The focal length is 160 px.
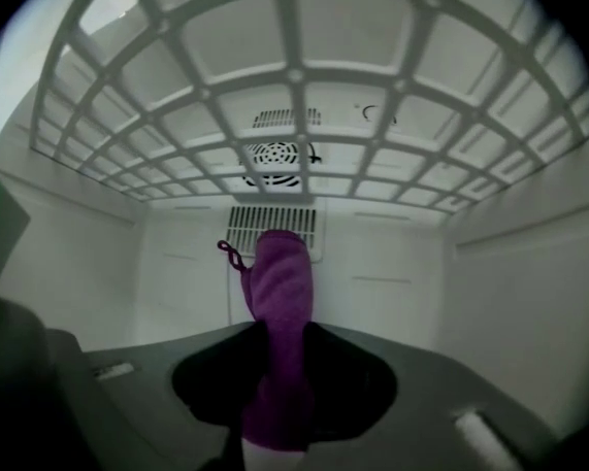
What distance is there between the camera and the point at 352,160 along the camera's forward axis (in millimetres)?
154

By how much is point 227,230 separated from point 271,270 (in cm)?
7.9

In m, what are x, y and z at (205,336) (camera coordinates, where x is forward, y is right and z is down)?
(0.061, -0.043, 0.049)

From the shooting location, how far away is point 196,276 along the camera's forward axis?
145 millimetres

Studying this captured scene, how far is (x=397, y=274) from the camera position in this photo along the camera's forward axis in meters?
0.126

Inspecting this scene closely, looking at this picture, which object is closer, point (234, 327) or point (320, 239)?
point (234, 327)

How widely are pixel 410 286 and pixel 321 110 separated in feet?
0.755

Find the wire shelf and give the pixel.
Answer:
[297, 102]

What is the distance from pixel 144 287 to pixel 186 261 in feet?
0.263

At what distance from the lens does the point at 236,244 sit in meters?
0.150

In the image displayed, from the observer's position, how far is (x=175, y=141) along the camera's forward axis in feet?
0.220

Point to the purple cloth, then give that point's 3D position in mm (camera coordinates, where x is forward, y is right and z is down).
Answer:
(281, 309), at (98, -9, 50)

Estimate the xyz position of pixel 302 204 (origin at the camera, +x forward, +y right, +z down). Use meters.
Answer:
(0.153, 0.008, -0.031)

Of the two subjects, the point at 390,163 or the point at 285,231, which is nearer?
the point at 285,231

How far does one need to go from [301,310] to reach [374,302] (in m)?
0.070

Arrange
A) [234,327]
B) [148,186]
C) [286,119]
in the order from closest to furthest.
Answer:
1. [234,327]
2. [148,186]
3. [286,119]

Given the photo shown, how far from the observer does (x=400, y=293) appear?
0.399ft

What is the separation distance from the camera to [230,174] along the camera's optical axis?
0.338 ft

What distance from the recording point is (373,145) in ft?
0.215
